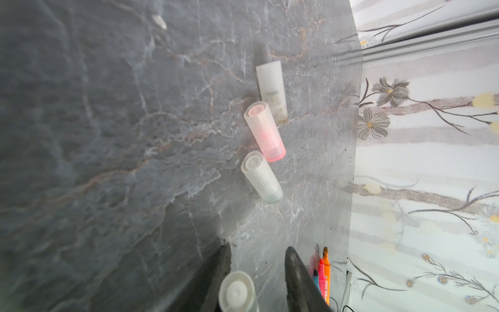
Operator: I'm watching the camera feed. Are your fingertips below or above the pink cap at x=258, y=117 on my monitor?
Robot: below
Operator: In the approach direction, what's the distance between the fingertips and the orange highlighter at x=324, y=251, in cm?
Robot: 11.5
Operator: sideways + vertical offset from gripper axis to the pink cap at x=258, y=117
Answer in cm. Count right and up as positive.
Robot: 0.3, 6.1
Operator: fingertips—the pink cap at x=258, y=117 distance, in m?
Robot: 0.070
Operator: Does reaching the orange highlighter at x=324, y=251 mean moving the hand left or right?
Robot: right
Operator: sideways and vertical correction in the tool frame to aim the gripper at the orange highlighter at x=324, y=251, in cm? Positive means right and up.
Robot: 11.1, -16.1
